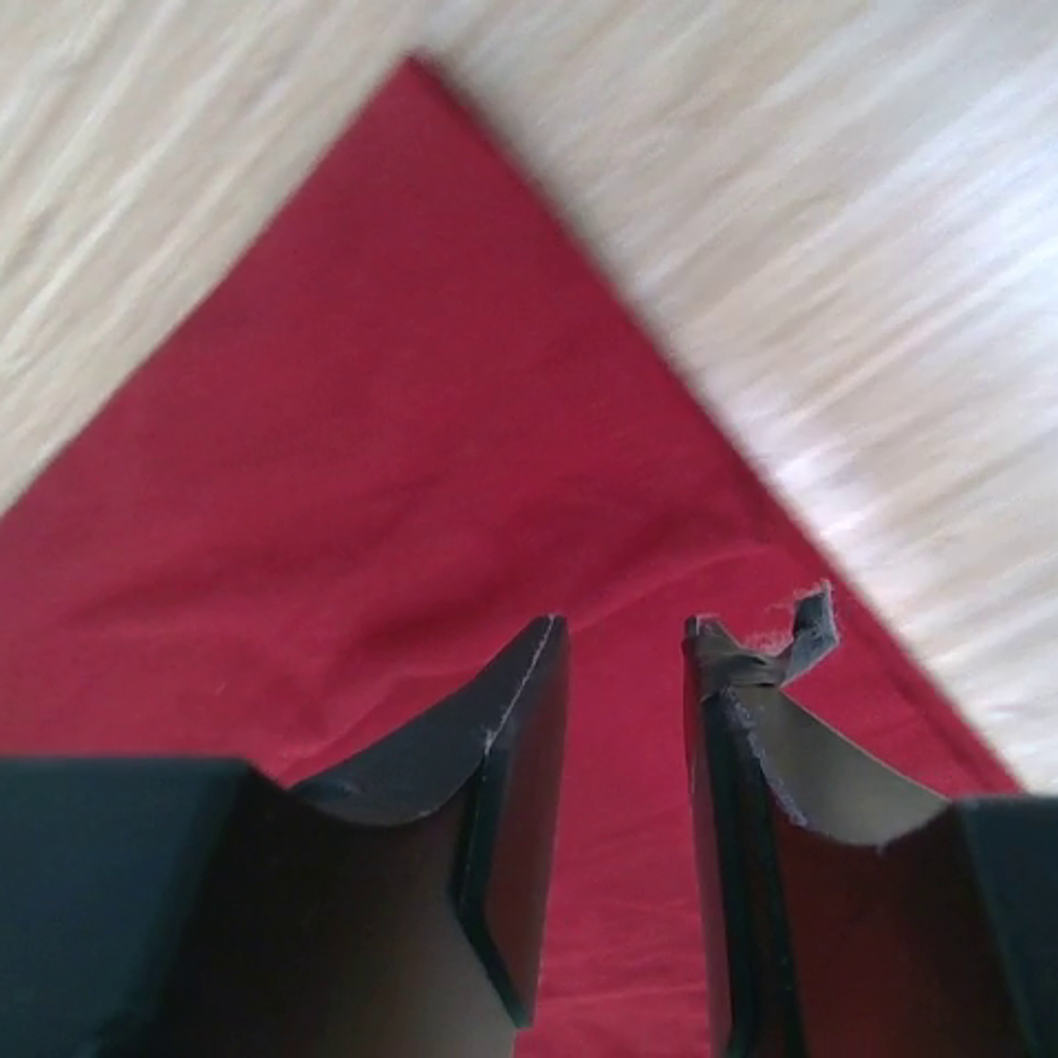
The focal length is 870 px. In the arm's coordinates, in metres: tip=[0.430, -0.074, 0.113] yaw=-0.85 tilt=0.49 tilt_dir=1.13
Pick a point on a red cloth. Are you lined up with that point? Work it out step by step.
Red cloth: at (411, 439)
Where the gripper would land: (701, 449)
Offset right in the image ≈ -0.085 m
Offset up in the image ≈ -0.003 m
Image right, in the arm's axes = (cos(yaw), sin(yaw)) = (cos(-0.85), sin(-0.85)) = (0.660, -0.751)
Image up, in the arm's axes = (-sin(yaw), cos(yaw)) = (0.751, 0.660)
Move = offset right · image right + offset up · image up = -0.085 · (0.660, -0.751) + (-0.003) · (0.751, 0.660) = (-0.058, 0.062) m
Target = tip + move = (0.430, -0.074) + (-0.058, 0.062) = (0.372, -0.012) m
Distance to move = √((-0.058)² + 0.062²) = 0.085 m
Lined up (within 0.02 m)? 0.085 ≥ 0.02, so no
